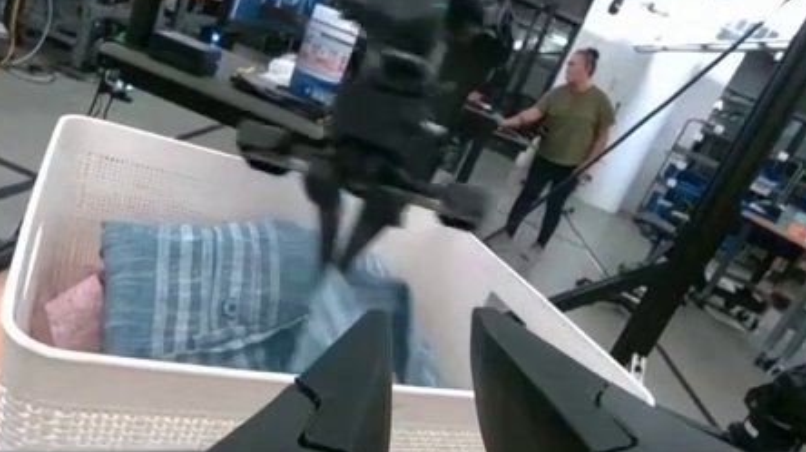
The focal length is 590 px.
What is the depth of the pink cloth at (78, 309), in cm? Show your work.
True size ≈ 3.6 cm
Edge pixels: (44, 309), (102, 309)
Apparent size = 102 - 44 = 58 px
Depth = focal length × true size / apparent size = 590 × 3.6 / 58 = 36.6 cm
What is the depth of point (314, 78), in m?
1.299
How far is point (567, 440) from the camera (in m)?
0.064
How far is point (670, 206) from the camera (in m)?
5.815
